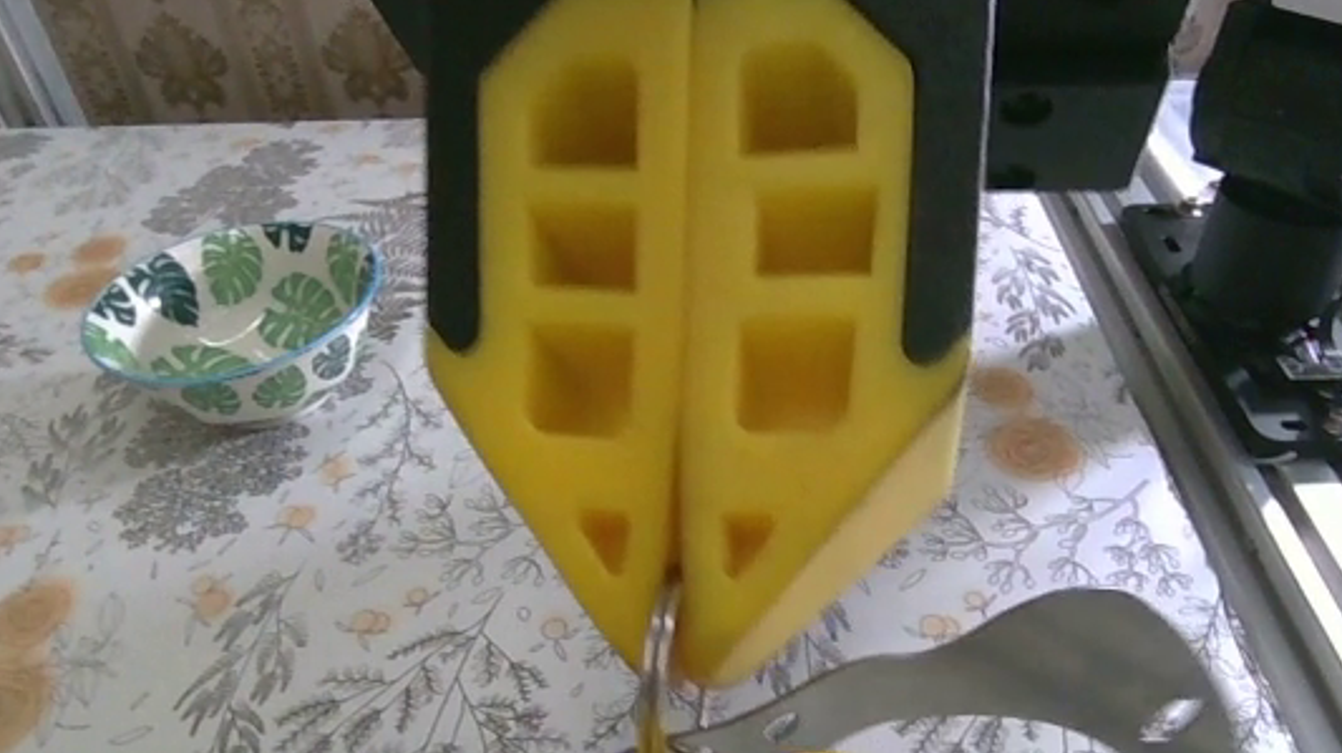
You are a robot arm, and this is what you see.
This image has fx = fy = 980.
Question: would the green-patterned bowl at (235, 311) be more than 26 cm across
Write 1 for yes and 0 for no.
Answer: 0

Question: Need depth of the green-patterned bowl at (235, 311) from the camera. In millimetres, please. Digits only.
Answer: 464

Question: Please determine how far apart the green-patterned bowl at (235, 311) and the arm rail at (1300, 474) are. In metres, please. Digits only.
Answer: 0.475

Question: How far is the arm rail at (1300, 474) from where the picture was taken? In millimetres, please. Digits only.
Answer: 393

